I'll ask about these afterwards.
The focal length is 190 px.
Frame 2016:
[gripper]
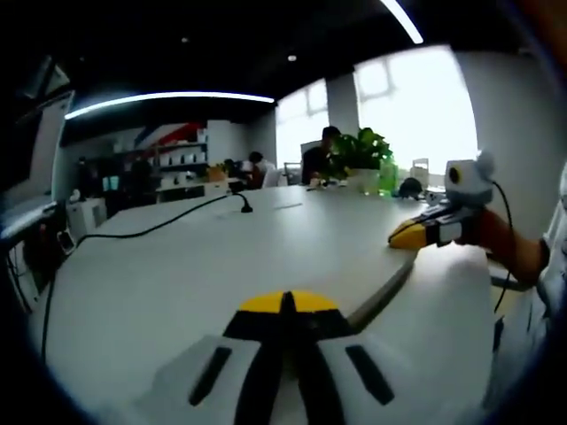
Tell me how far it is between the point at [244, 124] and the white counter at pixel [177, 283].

6.14 metres

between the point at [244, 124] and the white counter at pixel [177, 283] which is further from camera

The point at [244, 124]

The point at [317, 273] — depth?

0.22 metres

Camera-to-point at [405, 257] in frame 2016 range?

0.17 metres

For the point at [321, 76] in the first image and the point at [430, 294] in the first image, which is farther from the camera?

The point at [321, 76] in the first image

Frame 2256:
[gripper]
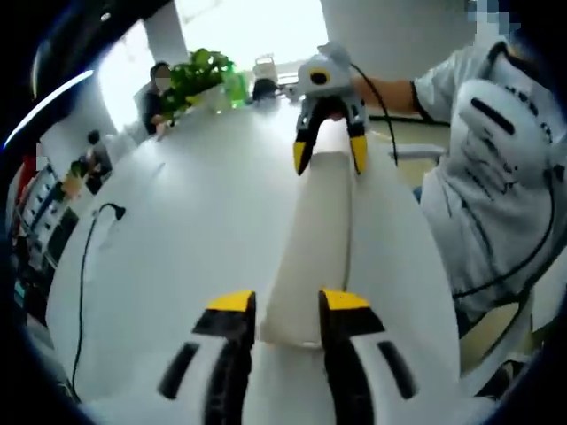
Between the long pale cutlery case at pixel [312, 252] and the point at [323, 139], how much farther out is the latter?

0.18 metres

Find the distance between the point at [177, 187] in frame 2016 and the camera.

2.76 metres

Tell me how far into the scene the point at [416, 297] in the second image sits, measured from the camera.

0.13 metres

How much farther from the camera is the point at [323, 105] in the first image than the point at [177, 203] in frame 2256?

2.77 metres

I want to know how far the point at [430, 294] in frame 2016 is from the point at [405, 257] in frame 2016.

0.05 metres

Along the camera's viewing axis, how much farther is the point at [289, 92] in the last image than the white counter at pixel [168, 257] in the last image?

0.38 metres

